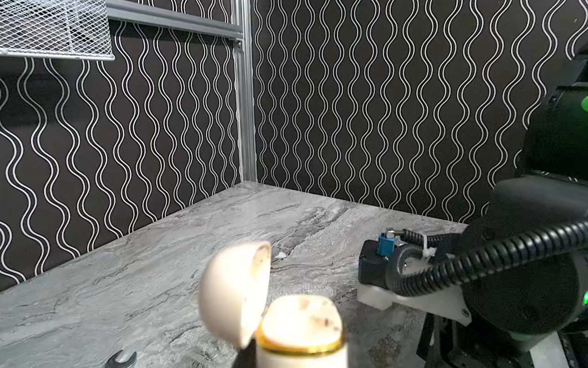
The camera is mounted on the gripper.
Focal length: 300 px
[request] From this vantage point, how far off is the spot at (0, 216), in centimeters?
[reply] Roughly 48.5 cm.
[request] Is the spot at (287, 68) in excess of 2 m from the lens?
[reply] no
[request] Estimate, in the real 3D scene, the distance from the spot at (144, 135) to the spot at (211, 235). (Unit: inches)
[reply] Straight line: 10.1 in.
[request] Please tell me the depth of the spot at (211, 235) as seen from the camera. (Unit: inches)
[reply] That's 24.2 in.
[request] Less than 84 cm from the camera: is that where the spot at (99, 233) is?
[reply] yes
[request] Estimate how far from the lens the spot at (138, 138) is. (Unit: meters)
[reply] About 0.662 m from the camera.
